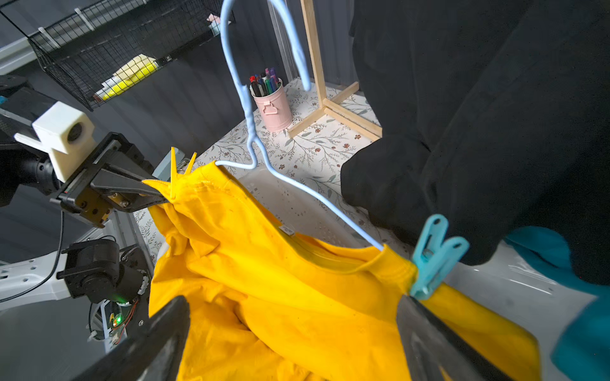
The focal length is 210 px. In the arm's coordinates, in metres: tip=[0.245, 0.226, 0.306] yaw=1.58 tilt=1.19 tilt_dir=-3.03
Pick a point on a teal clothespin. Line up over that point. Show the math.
Teal clothespin: at (437, 256)
Where the gripper would land: (338, 354)
Offset right in the picture ≈ 0.076 m
Offset up in the picture ≈ 0.030 m
Picture right, in the arm's axes = (cos(yaw), sin(yaw)) = (cos(1.58), sin(1.58)) = (-0.009, 1.000)
Picture up, in the arm's axes = (-sin(yaw), cos(yaw)) = (-1.000, -0.009)
Move = offset right * picture right + offset up * picture up = 0.076 * (-0.009, 1.000) + 0.030 * (-1.000, -0.009) = (-0.031, 0.076) m
New position = tip + move = (0.245, 0.226) + (-0.031, 0.076) = (0.214, 0.302) m
Length of the move = sqrt((-0.031)^2 + 0.076^2) = 0.082 m
Lined up before the move (within 0.02 m)? 0.082 >= 0.02, so no
